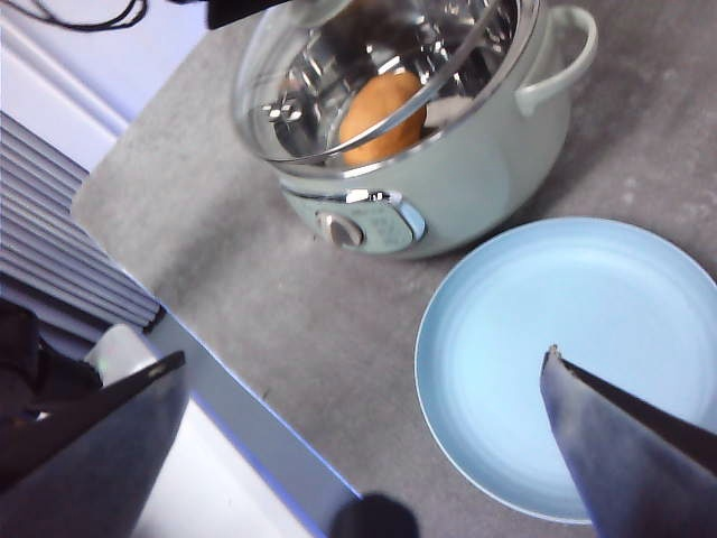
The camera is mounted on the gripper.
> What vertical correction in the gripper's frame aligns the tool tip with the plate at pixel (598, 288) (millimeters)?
down by 71mm
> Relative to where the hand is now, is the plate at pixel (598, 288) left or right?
right
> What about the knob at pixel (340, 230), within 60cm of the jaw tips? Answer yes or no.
yes
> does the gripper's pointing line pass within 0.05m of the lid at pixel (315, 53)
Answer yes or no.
no
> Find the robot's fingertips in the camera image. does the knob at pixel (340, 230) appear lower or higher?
higher
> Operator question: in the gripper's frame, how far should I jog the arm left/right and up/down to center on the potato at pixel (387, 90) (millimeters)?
right by 16mm, up by 58mm
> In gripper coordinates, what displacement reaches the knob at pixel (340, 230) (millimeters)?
left by 20mm, down by 38mm, forward by 248mm
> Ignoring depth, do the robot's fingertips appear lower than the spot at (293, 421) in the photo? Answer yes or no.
no
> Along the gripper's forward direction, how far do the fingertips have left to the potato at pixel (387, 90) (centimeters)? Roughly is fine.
31cm
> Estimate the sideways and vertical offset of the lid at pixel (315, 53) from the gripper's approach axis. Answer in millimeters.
left by 44mm, up by 87mm
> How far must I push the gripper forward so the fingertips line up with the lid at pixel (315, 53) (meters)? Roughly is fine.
0.36m
